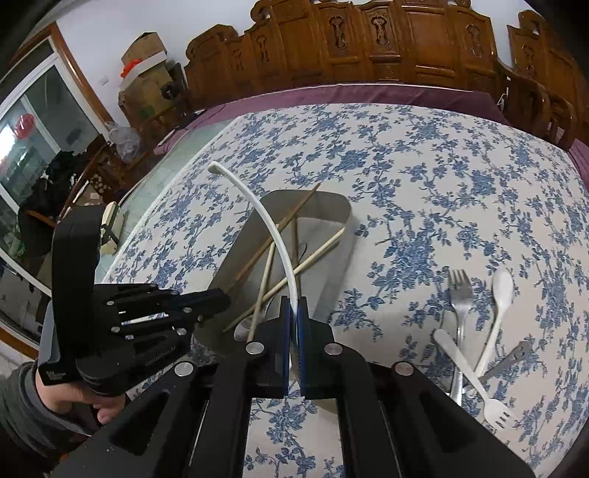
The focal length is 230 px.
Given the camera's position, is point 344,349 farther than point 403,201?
No

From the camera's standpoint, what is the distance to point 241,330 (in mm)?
235

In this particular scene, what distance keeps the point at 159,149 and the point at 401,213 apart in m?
1.588

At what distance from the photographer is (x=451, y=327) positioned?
180 mm

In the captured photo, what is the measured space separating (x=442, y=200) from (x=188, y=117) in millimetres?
1886

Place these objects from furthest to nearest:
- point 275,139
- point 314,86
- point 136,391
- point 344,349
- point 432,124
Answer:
point 314,86
point 275,139
point 432,124
point 136,391
point 344,349

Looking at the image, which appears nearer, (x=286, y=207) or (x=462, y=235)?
(x=462, y=235)

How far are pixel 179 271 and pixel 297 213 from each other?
21.8 cm

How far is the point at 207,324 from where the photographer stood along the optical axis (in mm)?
233

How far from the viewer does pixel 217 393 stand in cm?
5.6

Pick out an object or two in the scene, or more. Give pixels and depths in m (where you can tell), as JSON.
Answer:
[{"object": "metal fork", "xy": [460, 294], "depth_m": 0.191}, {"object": "white ladle", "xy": [264, 213]}, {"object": "glass door", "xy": [32, 147]}, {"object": "white plastic fork", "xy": [495, 412]}, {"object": "white spoon", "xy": [500, 290]}, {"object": "tray", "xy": [331, 210], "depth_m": 0.280}]

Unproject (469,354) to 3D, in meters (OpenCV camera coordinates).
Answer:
(0.177, 0.107, 0.156)

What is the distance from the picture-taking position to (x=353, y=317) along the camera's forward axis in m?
0.224

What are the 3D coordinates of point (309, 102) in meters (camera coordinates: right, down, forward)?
(0.074, -0.663, 0.874)

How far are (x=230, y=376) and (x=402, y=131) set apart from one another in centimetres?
48.6

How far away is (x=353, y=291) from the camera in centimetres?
24.0

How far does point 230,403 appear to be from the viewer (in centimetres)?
5.3

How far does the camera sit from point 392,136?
1.229 ft
